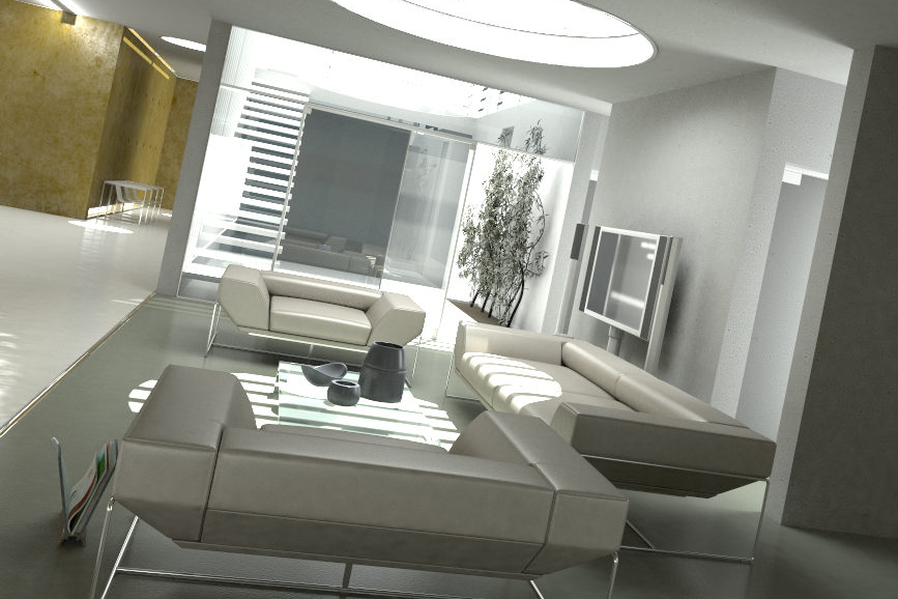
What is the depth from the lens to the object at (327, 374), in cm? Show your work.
Opposite edges: (303, 373), (347, 370)
Physical size across the view ≈ 25.5 cm
Size in pixels = sqrt((347 - 303)^2 + (373 - 370)^2) = 44 px
Focal length ≈ 920 px
Depth = focal length * physical size / size in pixels = 920 * 25.5 / 44 = 533.2 cm
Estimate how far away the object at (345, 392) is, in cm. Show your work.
Opposite edges: (327, 392), (360, 392)
Physical size across the view ≈ 17.9 cm
Size in pixels = 360 - 327 = 33 px
Depth = focal length * physical size / size in pixels = 920 * 17.9 / 33 = 499.0 cm
